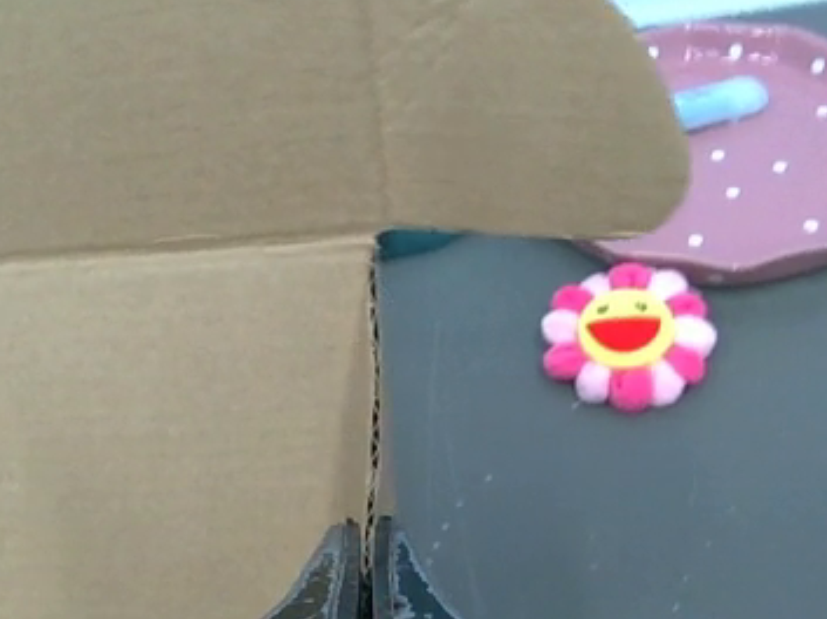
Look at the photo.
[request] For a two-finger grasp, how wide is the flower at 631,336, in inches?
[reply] 2.7
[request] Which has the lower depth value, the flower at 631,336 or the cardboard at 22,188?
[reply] cardboard
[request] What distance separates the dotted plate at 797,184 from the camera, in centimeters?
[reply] 43.4
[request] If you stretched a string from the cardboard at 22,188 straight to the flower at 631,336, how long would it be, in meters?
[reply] 0.273
